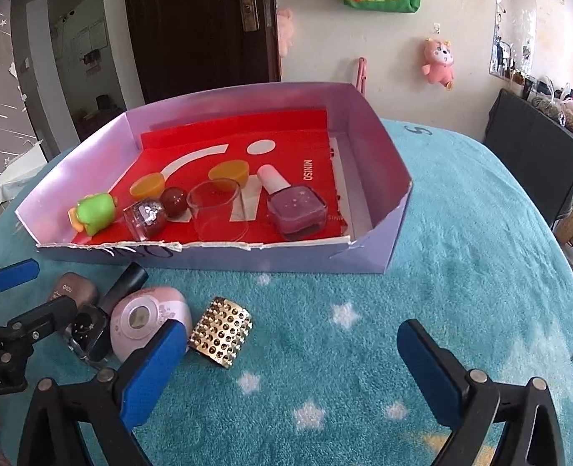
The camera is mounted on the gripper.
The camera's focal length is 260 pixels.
Input: Guess how far the spot at pixel (x=491, y=147) is from the lens. I need it in cm. Answer in JSON.
Output: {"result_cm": 97.5}
Input: If I'm looking through this camera, how far away is the spot at pixel (x=133, y=139) (cm)? Answer in JSON.
Output: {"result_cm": 31.1}
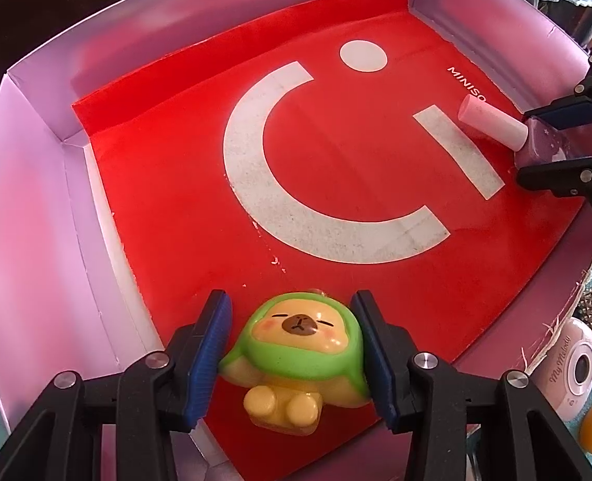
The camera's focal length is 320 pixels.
Input: Guess how far the spot at pixel (x=339, y=411) is from the lens. I need it in cm. Answer in JSON.
Output: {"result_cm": 10.9}
Input: If I'm looking through this camera, how far away is the spot at pixel (x=278, y=99) (cm)? Answer in JSON.
Output: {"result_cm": 16.6}
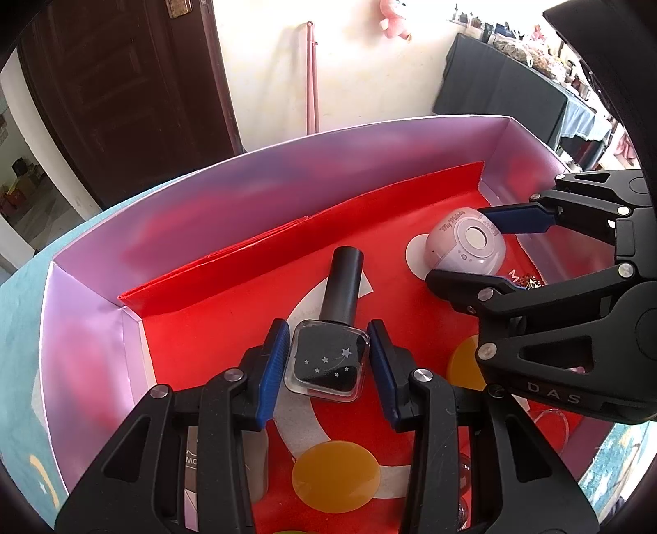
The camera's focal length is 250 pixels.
Input: Guess how far the spot at pixel (x=187, y=378) is from the lens. I need it in cm. Answer in JSON.
Output: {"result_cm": 11.0}
Input: If I'm looking through this camera, how far away is the spot at pixel (x=220, y=315) (cm)? Answer in JSON.
Output: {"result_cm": 12.6}
